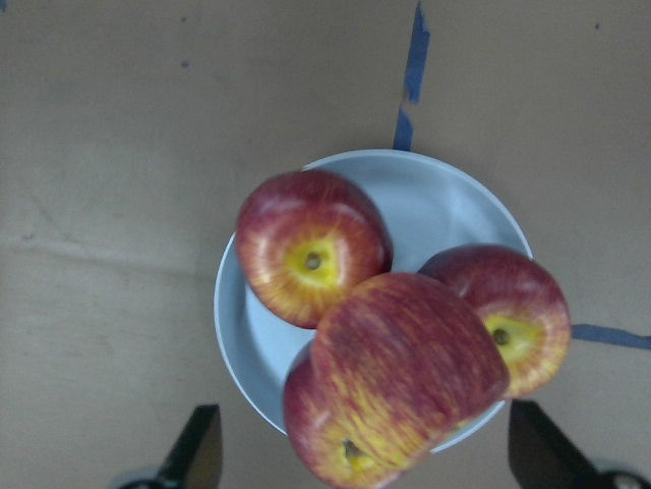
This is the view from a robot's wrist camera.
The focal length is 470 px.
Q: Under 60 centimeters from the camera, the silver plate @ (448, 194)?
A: yep
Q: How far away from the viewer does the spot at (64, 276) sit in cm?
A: 28.5
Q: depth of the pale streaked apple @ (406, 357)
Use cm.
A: 16.4
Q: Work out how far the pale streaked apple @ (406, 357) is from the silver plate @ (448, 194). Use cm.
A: 12.5
